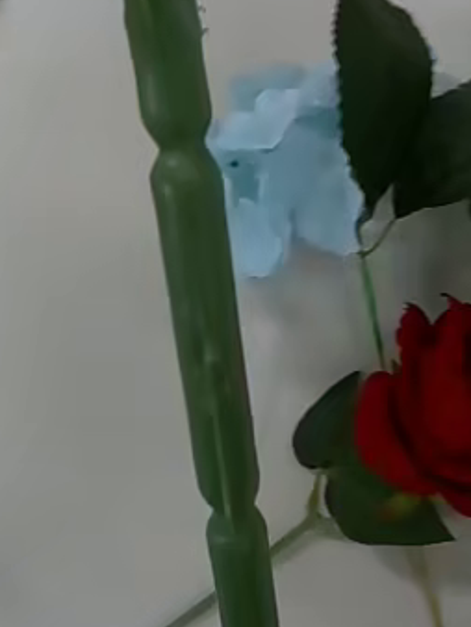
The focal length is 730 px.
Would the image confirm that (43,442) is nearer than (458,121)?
No

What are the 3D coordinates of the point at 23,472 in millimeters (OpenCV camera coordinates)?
(-144, 108, 506)

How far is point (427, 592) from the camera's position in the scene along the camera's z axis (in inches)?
13.40

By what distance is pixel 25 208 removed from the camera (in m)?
0.544

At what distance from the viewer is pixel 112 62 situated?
51.3 centimetres

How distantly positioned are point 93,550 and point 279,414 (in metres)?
0.158

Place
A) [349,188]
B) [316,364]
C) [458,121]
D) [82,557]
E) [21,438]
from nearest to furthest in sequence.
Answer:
[349,188] → [458,121] → [316,364] → [82,557] → [21,438]

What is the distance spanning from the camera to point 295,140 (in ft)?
0.932

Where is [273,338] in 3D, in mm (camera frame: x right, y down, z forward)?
(21, 14, 407)

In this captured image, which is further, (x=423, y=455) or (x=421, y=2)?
(x=421, y=2)

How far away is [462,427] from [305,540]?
0.449 ft

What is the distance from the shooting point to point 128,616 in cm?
43.8

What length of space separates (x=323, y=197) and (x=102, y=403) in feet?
0.815

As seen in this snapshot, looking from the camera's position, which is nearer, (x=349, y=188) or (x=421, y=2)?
(x=349, y=188)

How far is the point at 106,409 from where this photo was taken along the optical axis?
1.544ft

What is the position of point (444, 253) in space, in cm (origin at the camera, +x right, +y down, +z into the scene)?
(10.4, -3.0, 35.8)

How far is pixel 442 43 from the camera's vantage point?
37.2 cm

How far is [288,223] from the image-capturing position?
286mm

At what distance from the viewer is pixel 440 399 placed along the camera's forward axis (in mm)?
280

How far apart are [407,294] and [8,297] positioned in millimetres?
307

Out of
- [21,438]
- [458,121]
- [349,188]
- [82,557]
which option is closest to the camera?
[349,188]

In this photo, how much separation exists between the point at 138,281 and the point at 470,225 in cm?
21.4

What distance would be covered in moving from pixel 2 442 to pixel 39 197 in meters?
0.177
